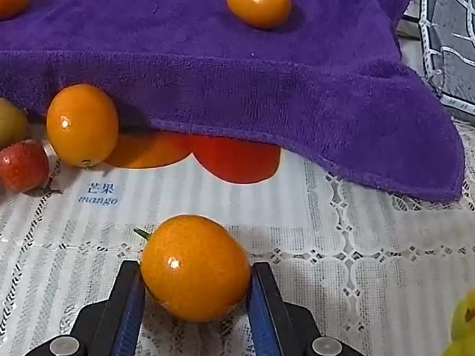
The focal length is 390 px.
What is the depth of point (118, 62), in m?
0.157
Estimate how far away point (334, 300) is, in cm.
12.1
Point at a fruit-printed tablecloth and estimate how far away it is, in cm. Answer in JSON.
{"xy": [315, 212], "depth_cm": 14.6}
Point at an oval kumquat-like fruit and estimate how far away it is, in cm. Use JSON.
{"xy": [259, 2], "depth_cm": 21.3}
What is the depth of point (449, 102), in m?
0.167
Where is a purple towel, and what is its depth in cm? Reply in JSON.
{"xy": [151, 42], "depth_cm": 22.4}
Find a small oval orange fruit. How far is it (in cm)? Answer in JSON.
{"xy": [195, 276], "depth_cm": 10.0}
